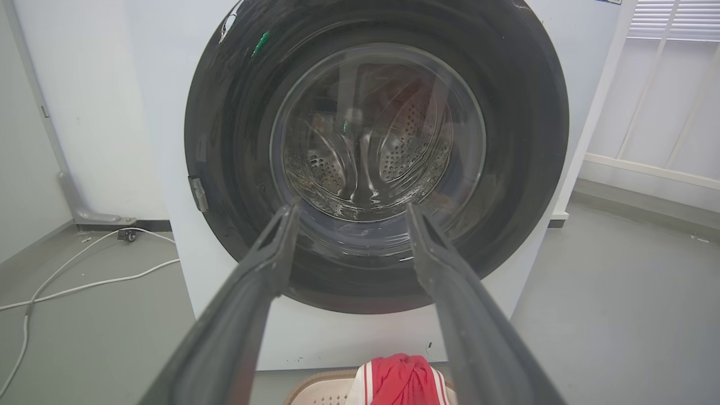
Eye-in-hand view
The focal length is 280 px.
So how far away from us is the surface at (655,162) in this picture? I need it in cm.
133.0
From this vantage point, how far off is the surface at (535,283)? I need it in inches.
35.1
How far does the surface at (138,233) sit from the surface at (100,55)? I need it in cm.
64.3
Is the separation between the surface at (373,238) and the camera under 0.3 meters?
No
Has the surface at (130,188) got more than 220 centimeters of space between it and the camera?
No
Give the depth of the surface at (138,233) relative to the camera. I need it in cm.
107.2
